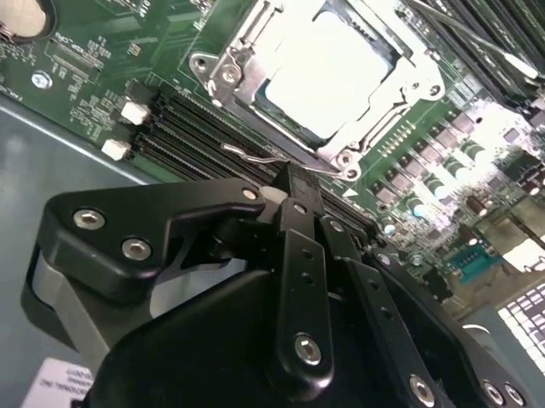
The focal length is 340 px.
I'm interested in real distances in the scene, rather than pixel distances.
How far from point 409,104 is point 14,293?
268mm

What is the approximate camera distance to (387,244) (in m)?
0.216

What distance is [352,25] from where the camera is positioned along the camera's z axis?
13.9cm

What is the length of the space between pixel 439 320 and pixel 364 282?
2.8 cm

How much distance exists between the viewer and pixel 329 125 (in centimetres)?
16.2

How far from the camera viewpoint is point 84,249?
0.220 feet

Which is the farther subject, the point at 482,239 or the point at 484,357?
the point at 482,239

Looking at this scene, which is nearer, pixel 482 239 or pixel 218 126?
pixel 218 126

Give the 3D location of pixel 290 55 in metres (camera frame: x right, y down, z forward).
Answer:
(0.008, -0.062, 0.143)

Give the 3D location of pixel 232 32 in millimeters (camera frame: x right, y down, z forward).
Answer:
(-17, -72, 143)

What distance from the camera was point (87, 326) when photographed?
0.217 feet

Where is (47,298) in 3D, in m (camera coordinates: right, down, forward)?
(-0.050, 0.022, 0.075)

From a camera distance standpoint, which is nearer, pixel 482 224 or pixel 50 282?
pixel 50 282

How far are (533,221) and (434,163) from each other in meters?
0.068

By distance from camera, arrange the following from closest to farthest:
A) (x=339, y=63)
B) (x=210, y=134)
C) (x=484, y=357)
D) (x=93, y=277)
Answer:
(x=93, y=277) < (x=484, y=357) < (x=339, y=63) < (x=210, y=134)

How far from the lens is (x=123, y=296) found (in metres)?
0.070

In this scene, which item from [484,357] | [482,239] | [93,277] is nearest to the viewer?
[93,277]

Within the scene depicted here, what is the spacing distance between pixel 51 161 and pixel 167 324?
0.433 feet

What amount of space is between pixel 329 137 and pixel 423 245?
0.106 meters

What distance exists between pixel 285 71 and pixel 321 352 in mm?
118

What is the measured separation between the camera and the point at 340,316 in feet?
0.288

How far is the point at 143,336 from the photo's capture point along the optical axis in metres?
0.060

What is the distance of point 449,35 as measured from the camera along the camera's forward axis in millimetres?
148
